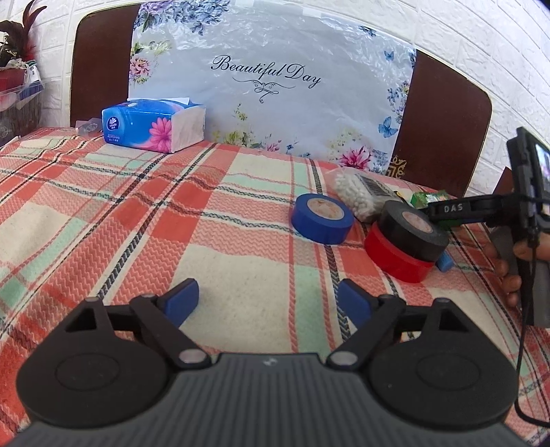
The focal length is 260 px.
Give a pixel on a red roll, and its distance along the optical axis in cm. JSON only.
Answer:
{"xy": [395, 258], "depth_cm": 19.1}

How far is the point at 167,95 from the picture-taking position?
364 mm

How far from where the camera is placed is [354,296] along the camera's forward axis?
0.117 metres

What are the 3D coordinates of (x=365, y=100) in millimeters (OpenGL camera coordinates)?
(158, 196, -358)

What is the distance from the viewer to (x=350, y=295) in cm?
12.2

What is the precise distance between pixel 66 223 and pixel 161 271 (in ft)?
0.347

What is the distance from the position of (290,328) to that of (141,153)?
0.930 ft

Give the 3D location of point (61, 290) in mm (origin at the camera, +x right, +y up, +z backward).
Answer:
(-128, -42, -117)

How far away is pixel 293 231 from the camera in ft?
0.717

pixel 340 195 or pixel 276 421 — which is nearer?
pixel 276 421

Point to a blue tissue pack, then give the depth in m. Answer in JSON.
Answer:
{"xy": [153, 124], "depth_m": 0.293}

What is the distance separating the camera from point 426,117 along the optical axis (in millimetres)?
358

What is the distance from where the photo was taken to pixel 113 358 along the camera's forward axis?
5.2 centimetres

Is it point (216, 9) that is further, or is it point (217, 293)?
point (216, 9)

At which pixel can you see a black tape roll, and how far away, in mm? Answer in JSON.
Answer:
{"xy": [414, 230], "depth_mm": 195}

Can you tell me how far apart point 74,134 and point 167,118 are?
223mm

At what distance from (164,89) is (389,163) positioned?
407 mm

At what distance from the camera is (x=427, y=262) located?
191 mm

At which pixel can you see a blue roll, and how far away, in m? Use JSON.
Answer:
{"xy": [321, 218], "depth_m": 0.212}

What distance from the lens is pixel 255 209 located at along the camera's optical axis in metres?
0.239

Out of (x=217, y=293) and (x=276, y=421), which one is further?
(x=217, y=293)
